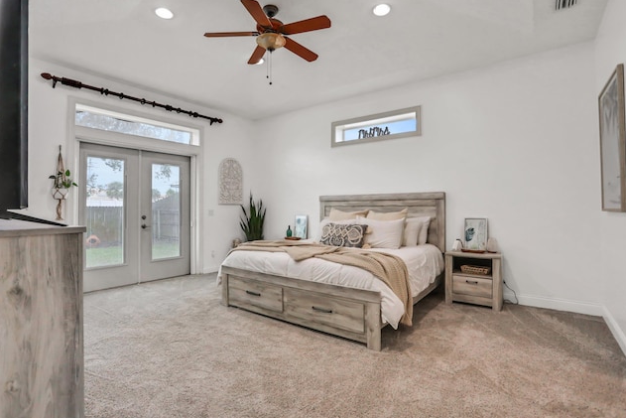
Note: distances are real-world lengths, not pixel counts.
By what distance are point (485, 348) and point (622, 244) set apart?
1.31m

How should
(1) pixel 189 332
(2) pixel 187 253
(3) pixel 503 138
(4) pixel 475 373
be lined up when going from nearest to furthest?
(4) pixel 475 373 < (1) pixel 189 332 < (3) pixel 503 138 < (2) pixel 187 253

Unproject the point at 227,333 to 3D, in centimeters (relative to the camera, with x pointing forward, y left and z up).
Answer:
(280, 75, -109)

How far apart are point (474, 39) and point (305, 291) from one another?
9.94ft

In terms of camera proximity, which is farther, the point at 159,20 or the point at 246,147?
the point at 246,147

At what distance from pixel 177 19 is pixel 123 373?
2.90 m

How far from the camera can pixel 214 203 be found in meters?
5.46

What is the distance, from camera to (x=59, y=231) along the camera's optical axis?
1036mm

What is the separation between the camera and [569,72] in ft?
11.0

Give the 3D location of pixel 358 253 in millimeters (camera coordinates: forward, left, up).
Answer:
(2858, -409, -400)

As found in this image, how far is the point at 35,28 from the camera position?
2968mm

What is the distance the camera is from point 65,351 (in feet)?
3.46

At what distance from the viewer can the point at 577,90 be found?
331 centimetres

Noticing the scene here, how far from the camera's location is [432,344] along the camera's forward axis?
2547 millimetres

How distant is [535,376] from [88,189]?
5017 mm

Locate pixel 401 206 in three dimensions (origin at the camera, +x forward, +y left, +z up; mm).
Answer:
(4369, -1210, 41)

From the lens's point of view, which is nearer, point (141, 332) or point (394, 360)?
point (394, 360)

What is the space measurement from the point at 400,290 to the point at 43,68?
178 inches

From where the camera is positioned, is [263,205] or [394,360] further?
[263,205]

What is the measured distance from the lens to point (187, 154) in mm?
5145

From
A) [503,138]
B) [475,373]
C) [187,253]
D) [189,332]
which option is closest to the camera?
[475,373]

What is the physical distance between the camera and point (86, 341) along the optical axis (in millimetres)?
2649

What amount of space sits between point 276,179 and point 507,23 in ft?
13.1
